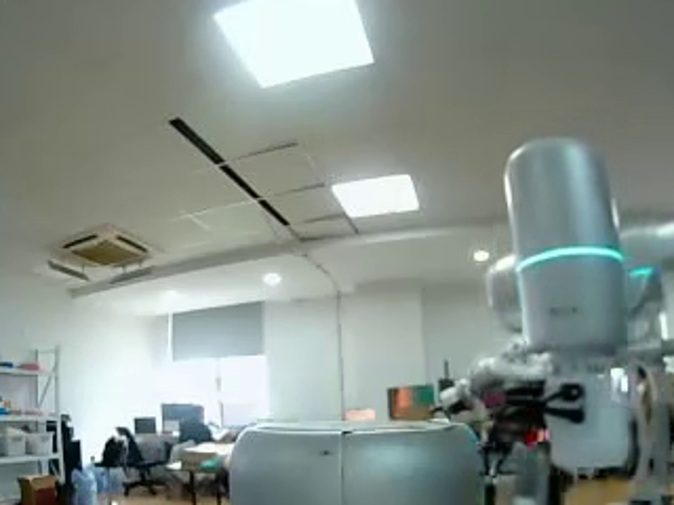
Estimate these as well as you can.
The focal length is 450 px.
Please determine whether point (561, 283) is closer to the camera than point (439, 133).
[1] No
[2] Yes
2
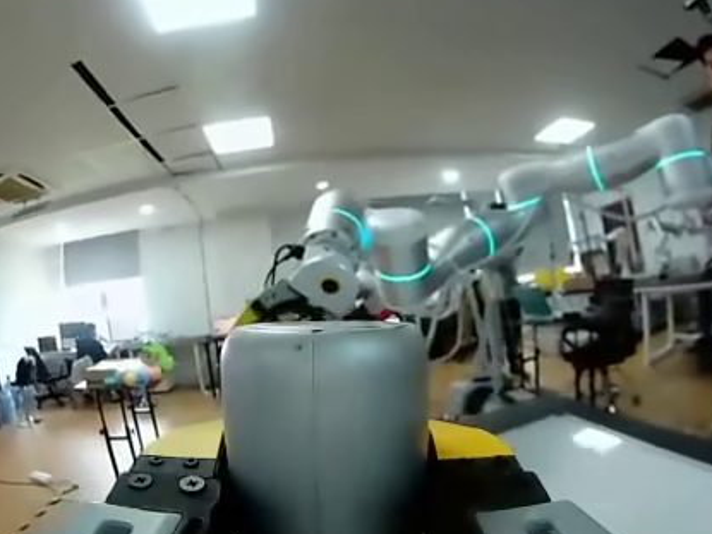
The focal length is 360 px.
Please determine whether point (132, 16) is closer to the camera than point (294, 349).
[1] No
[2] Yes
1
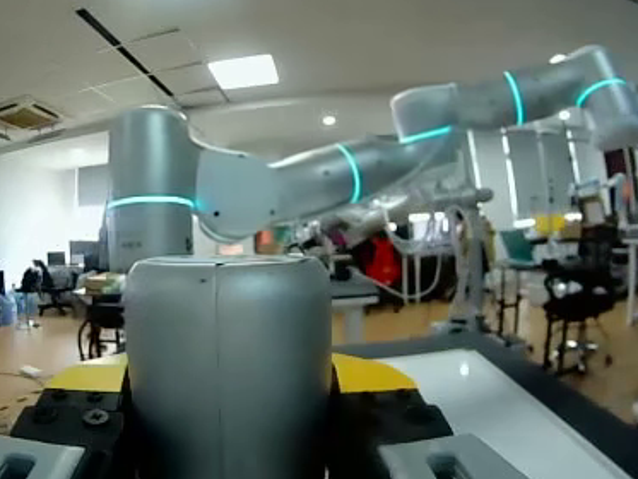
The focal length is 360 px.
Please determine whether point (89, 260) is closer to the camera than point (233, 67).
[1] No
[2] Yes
1
